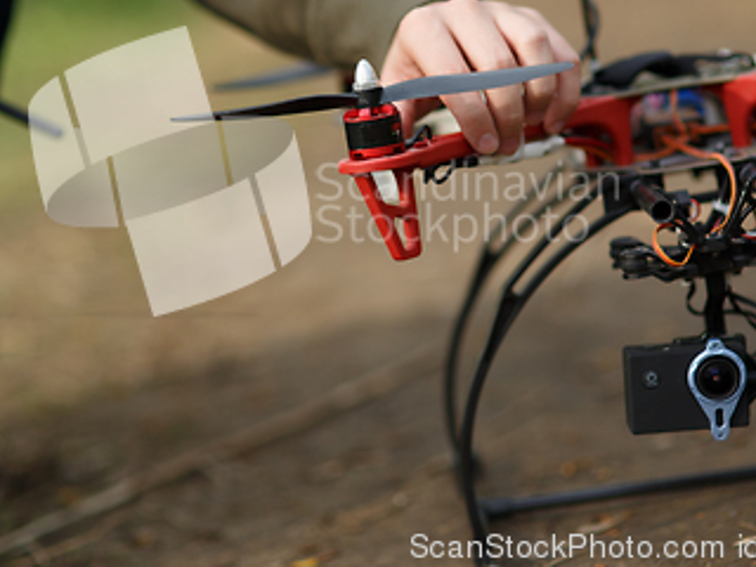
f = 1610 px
What is the longest measurement of the propeller seen at (386, 93) in millimetres?

214 millimetres

